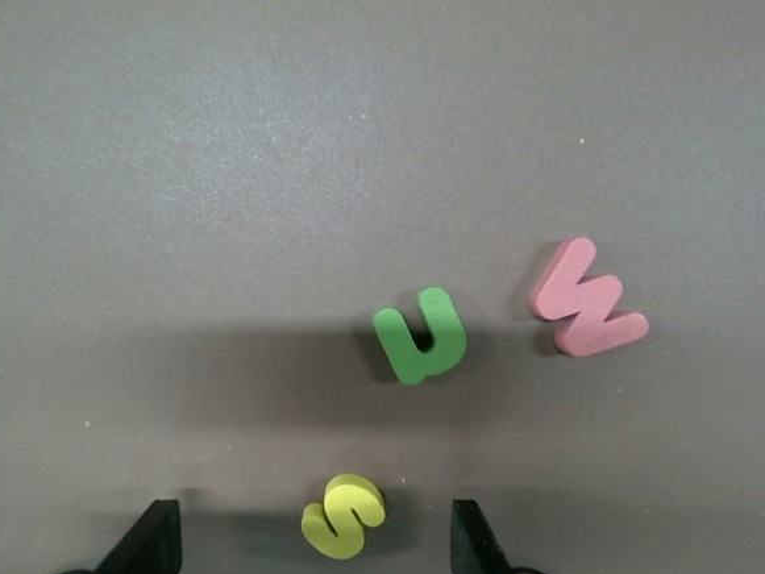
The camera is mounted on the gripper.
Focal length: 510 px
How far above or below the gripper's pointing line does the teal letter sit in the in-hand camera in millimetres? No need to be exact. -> I'd say 51 millimeters up.
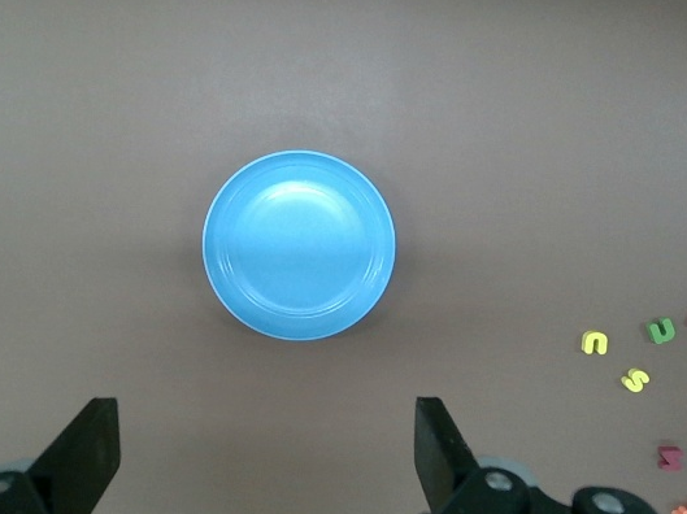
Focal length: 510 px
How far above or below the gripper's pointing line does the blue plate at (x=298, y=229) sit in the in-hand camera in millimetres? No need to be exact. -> I'd say 19 millimeters up.
